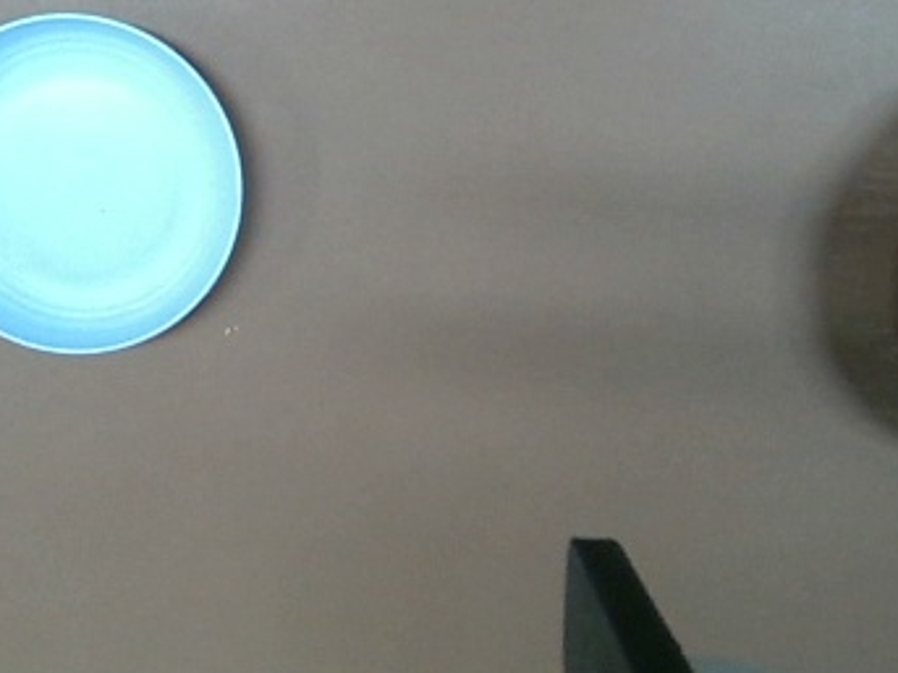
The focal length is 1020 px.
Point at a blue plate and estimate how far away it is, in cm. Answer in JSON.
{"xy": [71, 176], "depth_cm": 60.3}
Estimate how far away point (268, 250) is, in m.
0.615
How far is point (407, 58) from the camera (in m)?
0.597
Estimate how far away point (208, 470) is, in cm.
63.7
